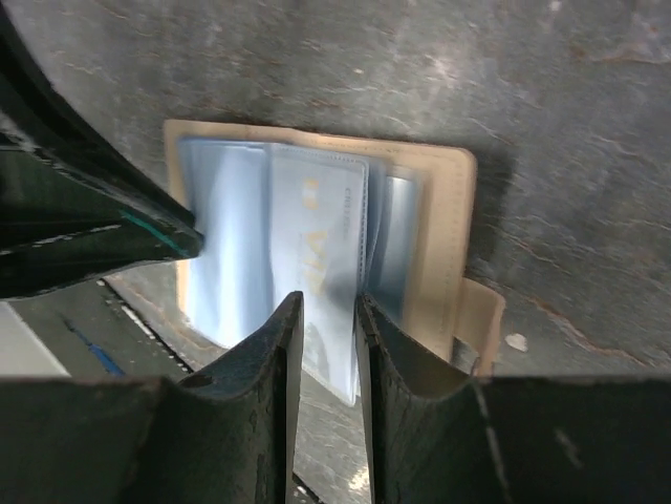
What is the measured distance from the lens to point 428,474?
0.168 feet

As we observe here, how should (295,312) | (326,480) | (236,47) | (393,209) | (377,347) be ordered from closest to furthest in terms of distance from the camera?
(377,347)
(295,312)
(393,209)
(236,47)
(326,480)

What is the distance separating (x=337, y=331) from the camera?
0.164m

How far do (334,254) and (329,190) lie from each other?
0.078 feet

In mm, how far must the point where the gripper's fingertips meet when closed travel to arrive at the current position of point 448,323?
45

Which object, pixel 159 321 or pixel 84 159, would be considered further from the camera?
pixel 159 321

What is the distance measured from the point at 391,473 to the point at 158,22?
0.684 ft

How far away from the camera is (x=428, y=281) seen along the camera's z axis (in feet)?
0.489

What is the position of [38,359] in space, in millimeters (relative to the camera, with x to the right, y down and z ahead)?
(-262, 94, 360)

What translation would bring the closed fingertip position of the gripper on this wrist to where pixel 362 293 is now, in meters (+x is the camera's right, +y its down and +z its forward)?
(0.013, -0.003, 0.005)

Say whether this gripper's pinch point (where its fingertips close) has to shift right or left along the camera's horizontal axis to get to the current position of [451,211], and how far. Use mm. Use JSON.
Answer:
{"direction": "right", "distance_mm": 42}

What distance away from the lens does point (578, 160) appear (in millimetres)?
122

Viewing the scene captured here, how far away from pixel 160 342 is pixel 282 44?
0.194 m

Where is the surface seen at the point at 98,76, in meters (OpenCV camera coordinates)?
(-0.128, -0.096, 0.220)

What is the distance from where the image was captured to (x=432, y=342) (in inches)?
6.13

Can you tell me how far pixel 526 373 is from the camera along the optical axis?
0.148 metres

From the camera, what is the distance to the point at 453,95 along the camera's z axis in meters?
0.134

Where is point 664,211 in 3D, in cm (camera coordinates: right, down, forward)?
(9.3, -1.2, 11.5)

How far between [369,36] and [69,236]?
5.34 inches

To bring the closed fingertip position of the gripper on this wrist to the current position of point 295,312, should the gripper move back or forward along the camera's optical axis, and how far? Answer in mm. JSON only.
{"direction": "back", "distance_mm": 27}

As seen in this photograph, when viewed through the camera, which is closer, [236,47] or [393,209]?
[393,209]

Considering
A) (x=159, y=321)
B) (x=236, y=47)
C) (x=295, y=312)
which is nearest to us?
(x=295, y=312)

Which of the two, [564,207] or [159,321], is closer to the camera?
[564,207]

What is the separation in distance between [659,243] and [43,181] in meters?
0.200

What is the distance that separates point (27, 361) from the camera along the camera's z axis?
1.225 ft

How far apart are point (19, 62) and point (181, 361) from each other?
0.178 m

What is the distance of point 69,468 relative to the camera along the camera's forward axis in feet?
0.097
